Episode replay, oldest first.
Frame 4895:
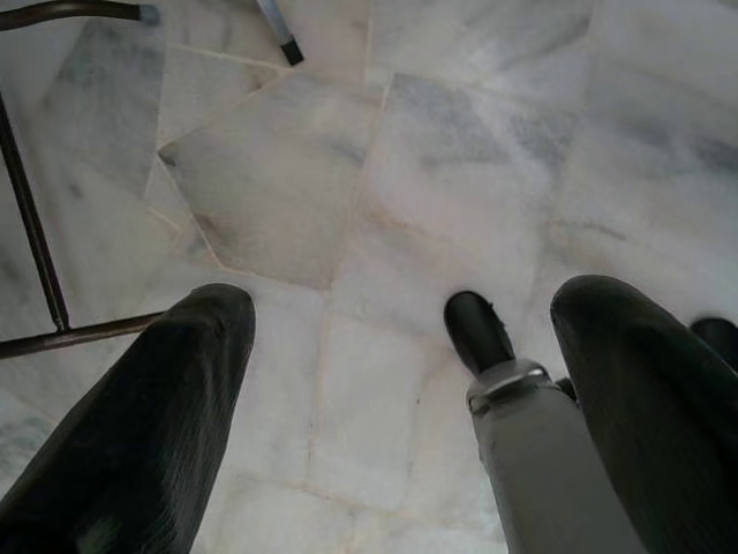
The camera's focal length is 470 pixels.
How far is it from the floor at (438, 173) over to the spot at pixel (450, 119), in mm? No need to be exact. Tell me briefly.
Approximately 77mm.
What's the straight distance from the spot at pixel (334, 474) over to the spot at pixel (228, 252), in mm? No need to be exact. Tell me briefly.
Close to 351mm.
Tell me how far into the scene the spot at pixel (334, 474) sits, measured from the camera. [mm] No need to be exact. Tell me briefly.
Looks like 660mm.
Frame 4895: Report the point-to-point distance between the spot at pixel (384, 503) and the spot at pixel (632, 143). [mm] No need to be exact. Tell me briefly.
Roughly 595mm in a straight line.
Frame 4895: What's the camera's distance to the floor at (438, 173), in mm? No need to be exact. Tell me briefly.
Somewhere near 649mm.
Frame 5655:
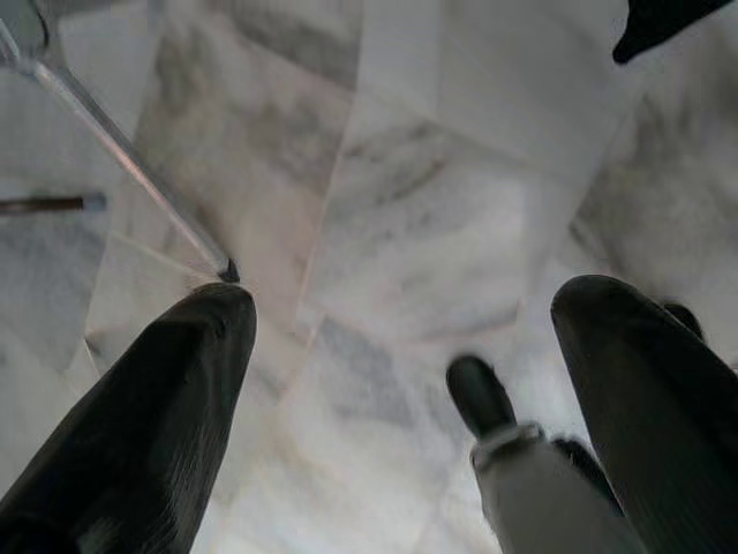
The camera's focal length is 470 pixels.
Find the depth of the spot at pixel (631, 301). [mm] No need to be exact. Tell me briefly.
83mm.
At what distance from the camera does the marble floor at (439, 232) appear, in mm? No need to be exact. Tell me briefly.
Depth: 660mm.
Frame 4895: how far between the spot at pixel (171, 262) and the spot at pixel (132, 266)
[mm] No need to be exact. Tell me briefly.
~63mm
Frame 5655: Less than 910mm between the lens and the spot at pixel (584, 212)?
yep
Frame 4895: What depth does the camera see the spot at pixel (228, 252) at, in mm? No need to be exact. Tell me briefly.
The spot at pixel (228, 252) sits about 680mm away.
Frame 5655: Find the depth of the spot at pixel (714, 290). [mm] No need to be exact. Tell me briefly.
Maybe 630mm.
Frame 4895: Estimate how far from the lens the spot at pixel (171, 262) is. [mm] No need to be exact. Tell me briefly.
It's 690mm away.
